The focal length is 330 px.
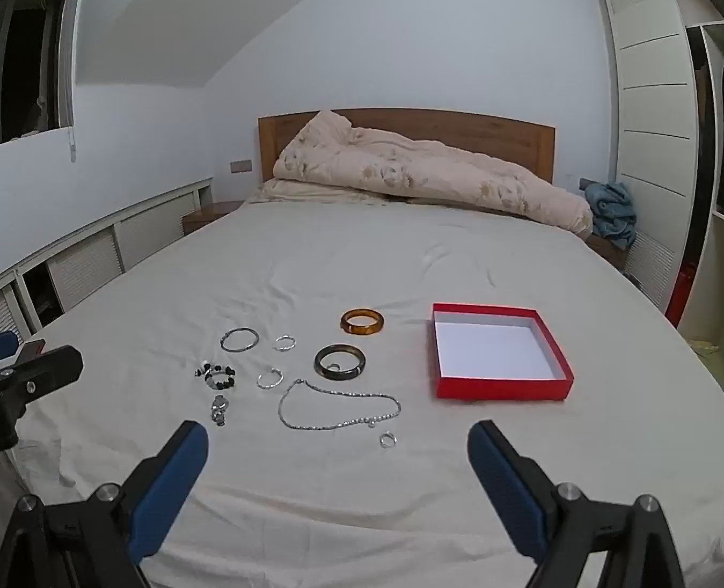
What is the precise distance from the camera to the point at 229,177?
2136mm

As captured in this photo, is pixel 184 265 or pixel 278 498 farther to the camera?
pixel 184 265

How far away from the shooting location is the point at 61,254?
103.2 centimetres

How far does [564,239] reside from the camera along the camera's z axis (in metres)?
1.209

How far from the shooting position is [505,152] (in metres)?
1.714

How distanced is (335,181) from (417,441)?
4.788 ft

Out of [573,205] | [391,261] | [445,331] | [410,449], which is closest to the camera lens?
[410,449]

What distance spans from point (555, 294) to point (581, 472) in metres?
0.530

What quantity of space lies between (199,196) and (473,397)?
227.7cm

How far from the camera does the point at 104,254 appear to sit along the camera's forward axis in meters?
1.313

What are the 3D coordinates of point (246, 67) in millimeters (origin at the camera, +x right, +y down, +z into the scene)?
(-734, -1559, 1747)

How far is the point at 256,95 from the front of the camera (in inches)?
72.18

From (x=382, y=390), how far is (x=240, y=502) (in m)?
0.237

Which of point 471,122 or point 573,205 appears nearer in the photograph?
point 573,205

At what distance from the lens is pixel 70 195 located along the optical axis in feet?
3.312

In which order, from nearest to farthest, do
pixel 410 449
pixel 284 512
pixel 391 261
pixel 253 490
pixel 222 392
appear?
pixel 284 512 → pixel 253 490 → pixel 410 449 → pixel 222 392 → pixel 391 261

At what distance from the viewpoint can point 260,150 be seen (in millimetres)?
2010

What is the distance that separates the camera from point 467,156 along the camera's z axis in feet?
5.396

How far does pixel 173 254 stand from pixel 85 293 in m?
0.742

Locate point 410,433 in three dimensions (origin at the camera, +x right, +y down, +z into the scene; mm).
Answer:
(60, 165, 367)

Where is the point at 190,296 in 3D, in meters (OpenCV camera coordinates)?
(-0.398, 0.000, 0.699)

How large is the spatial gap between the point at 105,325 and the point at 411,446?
2.269 feet

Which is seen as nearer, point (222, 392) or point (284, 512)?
point (284, 512)
